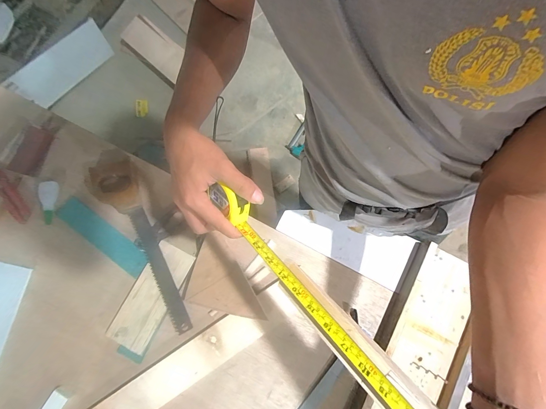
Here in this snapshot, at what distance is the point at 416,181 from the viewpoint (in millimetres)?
317

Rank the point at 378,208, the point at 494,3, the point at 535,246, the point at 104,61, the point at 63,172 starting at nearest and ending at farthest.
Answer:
1. the point at 494,3
2. the point at 535,246
3. the point at 378,208
4. the point at 63,172
5. the point at 104,61

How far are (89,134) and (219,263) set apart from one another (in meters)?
0.428

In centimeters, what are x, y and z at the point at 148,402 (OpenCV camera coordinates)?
(-23.1, 36.7, 48.8)

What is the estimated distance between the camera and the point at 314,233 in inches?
21.91

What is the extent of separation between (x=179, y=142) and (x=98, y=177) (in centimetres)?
38.4

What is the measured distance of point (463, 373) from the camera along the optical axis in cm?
47.6

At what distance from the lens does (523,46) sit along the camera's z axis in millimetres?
136

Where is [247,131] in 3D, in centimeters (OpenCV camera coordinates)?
(-15.3, -43.8, 157.2)

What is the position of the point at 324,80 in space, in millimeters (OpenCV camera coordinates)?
(48, -117, 248)

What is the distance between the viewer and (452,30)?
0.150 meters

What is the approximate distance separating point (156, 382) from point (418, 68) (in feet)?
2.017

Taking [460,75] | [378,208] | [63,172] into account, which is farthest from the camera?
[63,172]

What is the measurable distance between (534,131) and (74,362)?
2.565ft

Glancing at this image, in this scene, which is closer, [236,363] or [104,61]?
[236,363]

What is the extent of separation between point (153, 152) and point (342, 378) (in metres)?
1.549

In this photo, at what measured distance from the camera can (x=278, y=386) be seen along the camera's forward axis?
19.93 inches

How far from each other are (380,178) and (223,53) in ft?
0.910

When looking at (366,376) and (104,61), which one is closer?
(366,376)

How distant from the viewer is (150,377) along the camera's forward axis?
0.492m

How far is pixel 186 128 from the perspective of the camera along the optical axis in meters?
0.306

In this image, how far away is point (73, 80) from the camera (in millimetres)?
1589

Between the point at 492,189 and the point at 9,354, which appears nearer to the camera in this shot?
the point at 492,189
